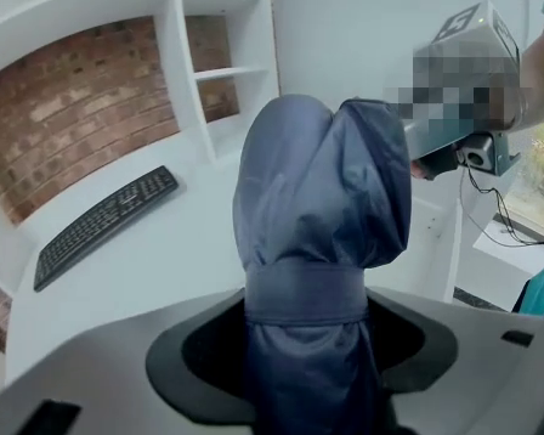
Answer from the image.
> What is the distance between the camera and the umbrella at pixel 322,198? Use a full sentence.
In camera coordinates, the umbrella at pixel 322,198 has a depth of 91 mm.
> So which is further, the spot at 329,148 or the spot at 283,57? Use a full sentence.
Ranking the spot at 329,148 and the spot at 283,57 by depth, the farther comes out as the spot at 283,57.
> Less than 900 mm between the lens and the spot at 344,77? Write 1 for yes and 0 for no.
1
